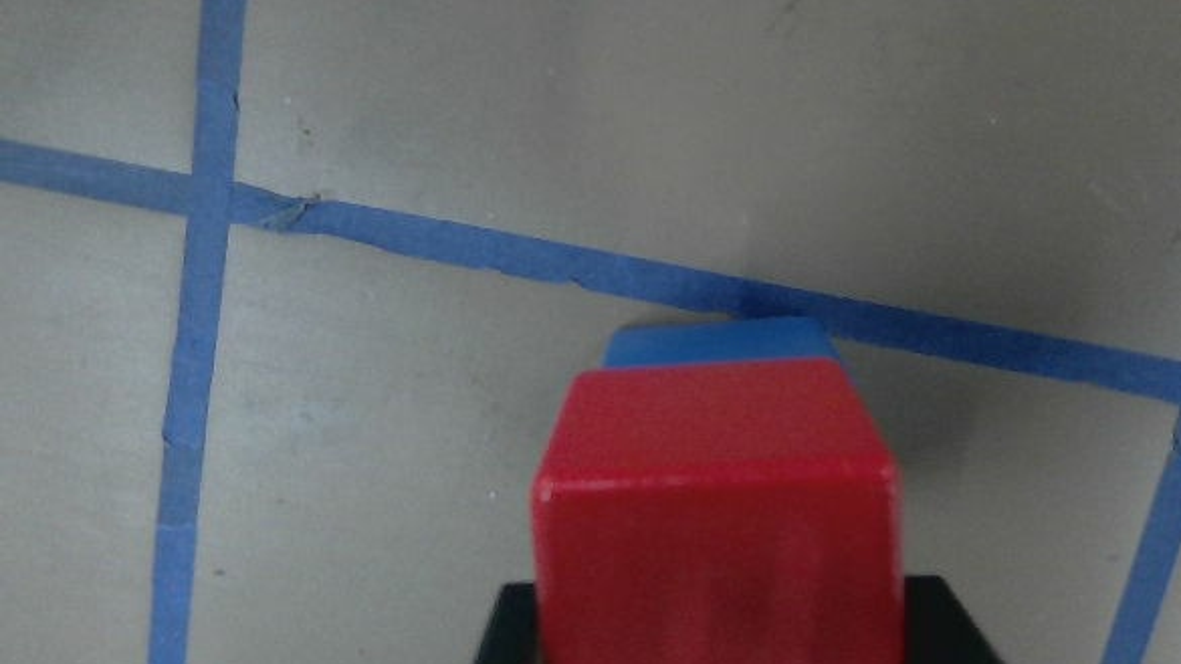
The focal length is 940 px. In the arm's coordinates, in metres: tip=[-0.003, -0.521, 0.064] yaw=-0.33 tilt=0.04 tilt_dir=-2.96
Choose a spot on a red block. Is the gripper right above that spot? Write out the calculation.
Red block: at (719, 580)
Spot straight below the gripper: (719, 626)
Error right in the image ~ -0.001 m
Error up in the image ~ 0.021 m
Image right, in the arm's axes = (cos(yaw), sin(yaw)) = (cos(-0.33), sin(-0.33)) = (0.946, -0.324)
Image up, in the arm's axes = (-sin(yaw), cos(yaw)) = (0.324, 0.946)
Move = error right * image right + error up * image up = -0.001 * (0.946, -0.324) + 0.021 * (0.324, 0.946) = (0.006, 0.020) m
Goal = tip + move = (-0.003, -0.521) + (0.006, 0.020) = (0.003, -0.501) m
Length of the move = sqrt(0.006**2 + 0.020**2) = 0.021 m
Lined up (within 0.02 m)? 0.021 >= 0.02, so no
